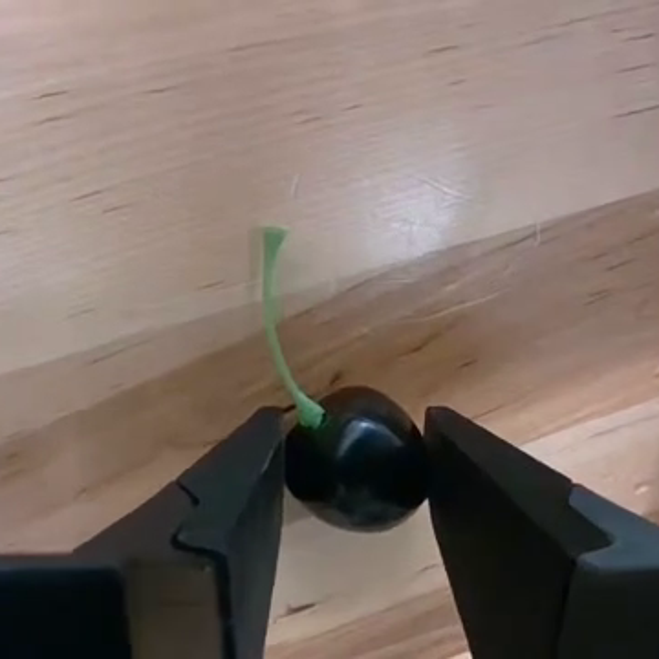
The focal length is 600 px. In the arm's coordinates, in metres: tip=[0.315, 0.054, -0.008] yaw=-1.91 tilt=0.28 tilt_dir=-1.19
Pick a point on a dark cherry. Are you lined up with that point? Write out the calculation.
Dark cherry: at (354, 456)
Spot straight below the gripper: (364, 438)
Offset right in the image ≈ -0.005 m
Offset up in the image ≈ 0.001 m
Image right, in the arm's axes = (cos(yaw), sin(yaw)) = (cos(-1.91), sin(-1.91)) = (-0.333, -0.943)
Image up, in the arm's axes = (-sin(yaw), cos(yaw)) = (0.943, -0.333)
Move = offset right · image right + offset up · image up = -0.005 · (-0.333, -0.943) + 0.001 · (0.943, -0.333) = (0.003, 0.004) m
Goal = tip + move = (0.315, 0.054) + (0.003, 0.004) = (0.318, 0.058) m
Distance to move = √(0.003² + 0.004²) = 0.005 m
Lined up (within 0.02 m)? 0.005 < 0.02, so yes
